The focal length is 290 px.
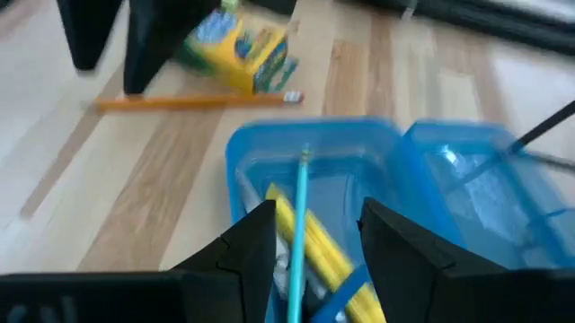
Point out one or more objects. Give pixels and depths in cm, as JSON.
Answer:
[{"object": "orange pencil", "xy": [192, 101], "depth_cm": 26.1}]

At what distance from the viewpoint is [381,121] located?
0.787 feet

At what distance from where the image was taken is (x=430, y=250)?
0.219 feet

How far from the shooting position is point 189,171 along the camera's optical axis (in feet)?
0.74

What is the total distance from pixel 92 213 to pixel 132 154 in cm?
5.2

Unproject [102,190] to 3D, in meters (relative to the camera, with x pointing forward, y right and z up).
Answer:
(0.207, -0.135, -0.020)

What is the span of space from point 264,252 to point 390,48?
14.29 inches

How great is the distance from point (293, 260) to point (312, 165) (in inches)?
3.39

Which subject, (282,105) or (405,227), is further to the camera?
(282,105)

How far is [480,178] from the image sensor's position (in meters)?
0.28

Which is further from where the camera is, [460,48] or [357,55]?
[460,48]

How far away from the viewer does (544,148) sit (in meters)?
0.32

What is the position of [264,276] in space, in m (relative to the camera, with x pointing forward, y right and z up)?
(0.080, -0.007, -0.032)

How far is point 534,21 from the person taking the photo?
43.9 cm

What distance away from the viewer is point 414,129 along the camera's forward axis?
0.25m

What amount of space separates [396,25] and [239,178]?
0.33m

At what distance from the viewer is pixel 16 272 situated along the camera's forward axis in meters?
0.17

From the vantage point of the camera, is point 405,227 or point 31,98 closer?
point 405,227
